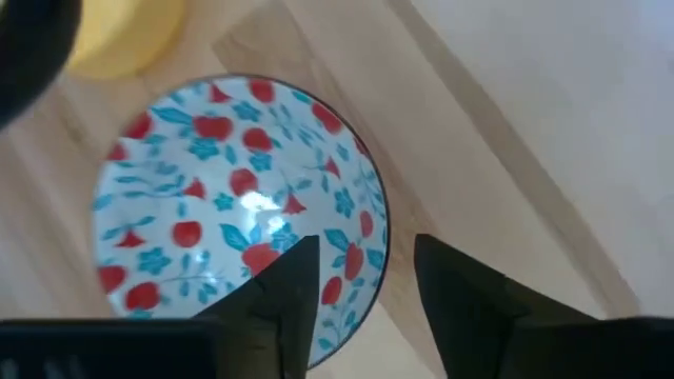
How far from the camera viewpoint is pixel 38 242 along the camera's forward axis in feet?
0.66

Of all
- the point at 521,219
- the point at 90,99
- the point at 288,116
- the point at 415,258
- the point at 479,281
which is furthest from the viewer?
the point at 90,99

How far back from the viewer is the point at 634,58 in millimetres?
162

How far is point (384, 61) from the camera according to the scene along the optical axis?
176 mm

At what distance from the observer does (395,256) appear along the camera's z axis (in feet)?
0.58

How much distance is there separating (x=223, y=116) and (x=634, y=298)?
214mm

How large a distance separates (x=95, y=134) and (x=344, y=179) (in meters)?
0.15

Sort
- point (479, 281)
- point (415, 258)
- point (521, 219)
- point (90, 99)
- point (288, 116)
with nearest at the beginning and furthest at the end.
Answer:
point (479, 281) → point (415, 258) → point (288, 116) → point (521, 219) → point (90, 99)

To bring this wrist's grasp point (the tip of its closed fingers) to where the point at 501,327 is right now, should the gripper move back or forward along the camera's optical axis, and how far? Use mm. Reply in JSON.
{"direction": "back", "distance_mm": 49}

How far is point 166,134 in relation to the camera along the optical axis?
155mm

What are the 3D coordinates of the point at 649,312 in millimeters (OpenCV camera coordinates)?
(150, 58, 163)

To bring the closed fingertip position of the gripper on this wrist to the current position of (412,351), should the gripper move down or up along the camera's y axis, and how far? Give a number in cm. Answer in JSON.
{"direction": "down", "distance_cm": 6.4}

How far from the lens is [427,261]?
0.310ft

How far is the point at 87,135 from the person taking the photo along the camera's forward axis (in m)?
0.20

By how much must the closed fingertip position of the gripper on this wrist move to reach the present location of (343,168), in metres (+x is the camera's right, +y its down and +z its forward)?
(-0.008, -0.029, 0.040)

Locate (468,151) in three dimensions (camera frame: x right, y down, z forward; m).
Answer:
(0.065, -0.021, 0.172)

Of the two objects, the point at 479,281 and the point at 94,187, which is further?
the point at 94,187

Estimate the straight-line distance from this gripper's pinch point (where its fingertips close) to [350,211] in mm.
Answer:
45

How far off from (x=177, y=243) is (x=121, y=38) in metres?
0.12

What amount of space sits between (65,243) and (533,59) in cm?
27.7

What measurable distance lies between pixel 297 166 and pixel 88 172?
129 mm

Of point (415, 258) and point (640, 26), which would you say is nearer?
point (415, 258)

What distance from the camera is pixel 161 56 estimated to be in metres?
0.19

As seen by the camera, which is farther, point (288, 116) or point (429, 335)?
point (429, 335)

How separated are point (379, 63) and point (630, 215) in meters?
0.14

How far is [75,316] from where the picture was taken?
0.656 ft

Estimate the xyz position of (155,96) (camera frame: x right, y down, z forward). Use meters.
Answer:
(-0.104, -0.054, 0.191)
